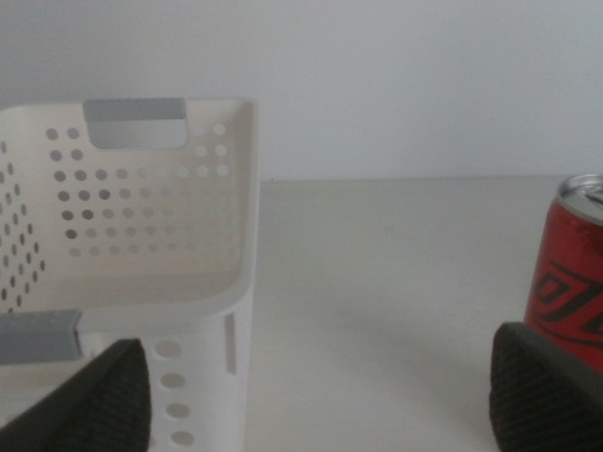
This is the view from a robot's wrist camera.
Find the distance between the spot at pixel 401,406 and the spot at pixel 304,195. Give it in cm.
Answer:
32.0 cm
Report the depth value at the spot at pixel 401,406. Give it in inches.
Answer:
13.3 in
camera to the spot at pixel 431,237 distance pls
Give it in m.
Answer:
0.525 m
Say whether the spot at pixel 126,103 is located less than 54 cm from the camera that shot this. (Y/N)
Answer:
Y
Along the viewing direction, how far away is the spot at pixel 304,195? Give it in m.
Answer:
0.620 m
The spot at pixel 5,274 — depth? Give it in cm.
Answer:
38.6 cm
